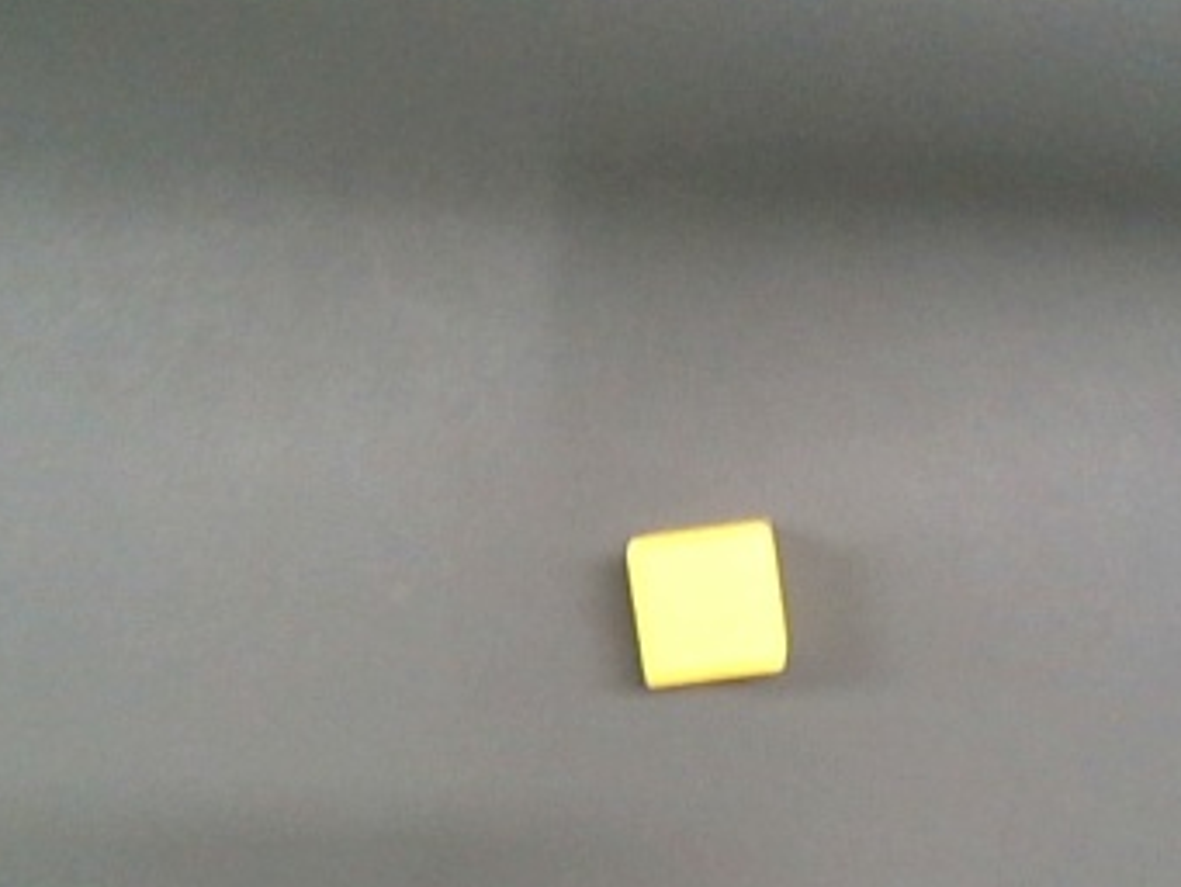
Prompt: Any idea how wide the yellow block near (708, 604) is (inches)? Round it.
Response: 2 in wide.

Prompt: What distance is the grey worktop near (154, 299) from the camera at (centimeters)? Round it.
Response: Somewhere near 51 cm.

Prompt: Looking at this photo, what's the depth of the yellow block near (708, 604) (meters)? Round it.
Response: It's roughly 0.47 m from the lens.

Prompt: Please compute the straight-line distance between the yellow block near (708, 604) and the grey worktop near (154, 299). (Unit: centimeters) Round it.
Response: Best guess: 25 cm.

